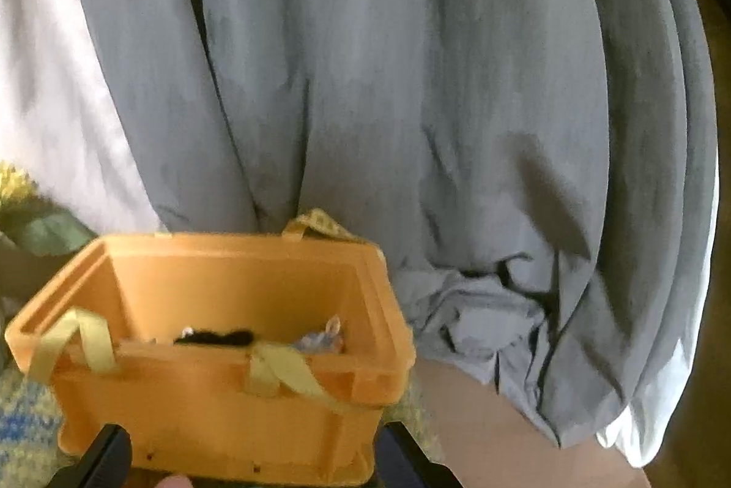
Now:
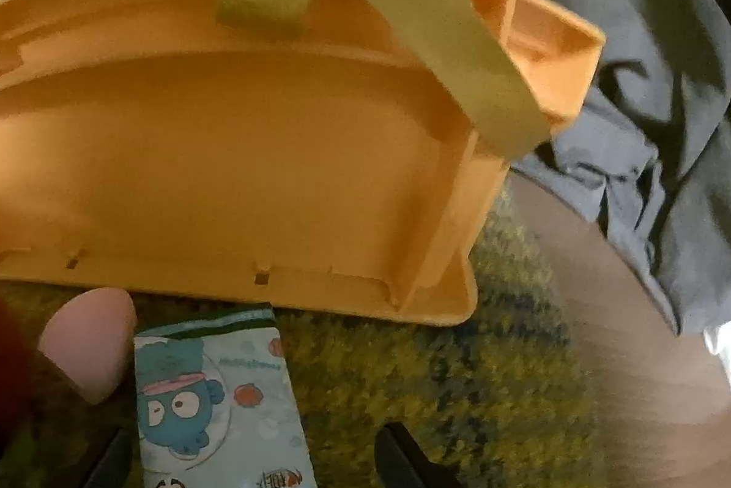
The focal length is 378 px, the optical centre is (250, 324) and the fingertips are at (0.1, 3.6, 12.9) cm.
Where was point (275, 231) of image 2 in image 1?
[263, 448]
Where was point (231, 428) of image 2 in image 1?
out of view
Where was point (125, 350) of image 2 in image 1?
out of view
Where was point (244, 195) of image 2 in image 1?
[248, 435]
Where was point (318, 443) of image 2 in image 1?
out of view
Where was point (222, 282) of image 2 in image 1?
[236, 471]
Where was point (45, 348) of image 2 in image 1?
out of view
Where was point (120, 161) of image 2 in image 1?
[185, 417]
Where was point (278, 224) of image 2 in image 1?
[264, 446]
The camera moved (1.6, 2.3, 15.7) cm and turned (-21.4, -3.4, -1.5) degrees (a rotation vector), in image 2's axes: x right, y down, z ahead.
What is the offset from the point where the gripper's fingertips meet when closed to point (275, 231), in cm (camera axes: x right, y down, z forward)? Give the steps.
Same point in image 1: (263, 448)
Lens distortion: too large to triangulate
Depth ≈ 14.1 cm
Right of the camera = (x - centre x) × depth / focal length = (275 - 250) × 14.1 / 378 = 0.9 cm
Down from the camera = (y - centre y) × depth / focal length = (231 - 324) × 14.1 / 378 = -3.5 cm
Offset = (right, down, depth) - fingertips = (0.9, -3.5, 14.1) - (0.1, 3.6, 12.9) = (0.8, -7.1, 1.2) cm
Between the fingers? no
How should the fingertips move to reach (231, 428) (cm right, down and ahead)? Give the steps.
Same point in image 1: out of view, so can't triangulate
Depth ≈ 10.7 cm
Right of the camera = (x - centre x) × depth / focal length = (231 - 250) × 10.7 / 378 = -0.5 cm
Down from the camera = (y - centre y) × depth / focal length = (428 - 324) × 10.7 / 378 = 2.9 cm
Offset = (right, down, depth) - fingertips = (-0.5, 2.9, 10.7) - (0.1, 3.6, 12.9) = (-0.6, -0.7, -2.2) cm
Between the fingers? maybe
